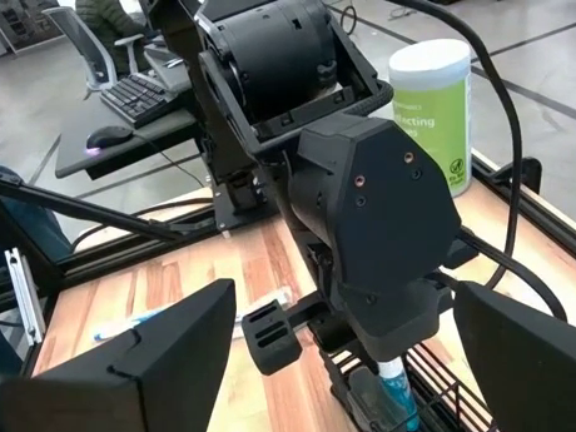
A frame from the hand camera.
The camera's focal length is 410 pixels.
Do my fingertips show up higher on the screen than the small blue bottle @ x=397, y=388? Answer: Yep
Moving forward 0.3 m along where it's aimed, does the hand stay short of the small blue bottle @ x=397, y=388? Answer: Nope
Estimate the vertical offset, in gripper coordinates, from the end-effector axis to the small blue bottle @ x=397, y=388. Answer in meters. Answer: Down by 0.187 m
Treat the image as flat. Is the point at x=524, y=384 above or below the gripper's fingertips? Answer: Below
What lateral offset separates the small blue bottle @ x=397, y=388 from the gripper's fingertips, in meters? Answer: Right by 0.064 m
